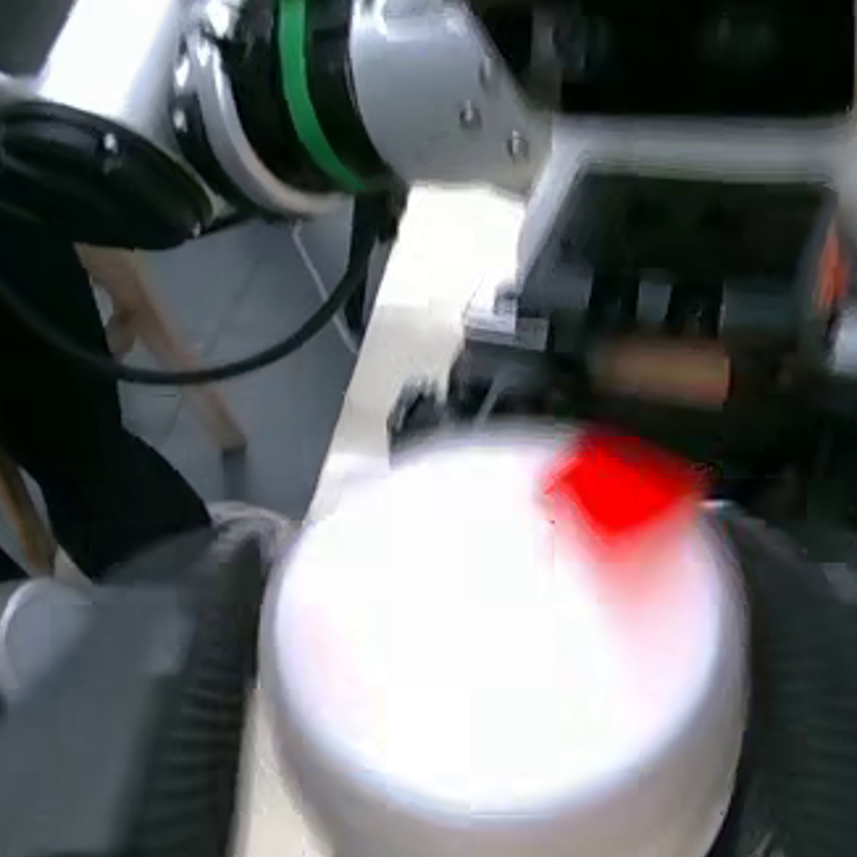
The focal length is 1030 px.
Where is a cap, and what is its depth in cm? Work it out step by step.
Position in the image: (506, 703)
Edge pixels: (264, 687), (742, 687)
Apparent size = 742 - 264 = 478 px
Actual size: about 4.1 cm
Depth = focal length * actual size / apparent size = 1030 * 4.1 / 478 = 8.8 cm
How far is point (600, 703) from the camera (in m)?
0.083
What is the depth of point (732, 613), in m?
0.087
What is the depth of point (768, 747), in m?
0.085
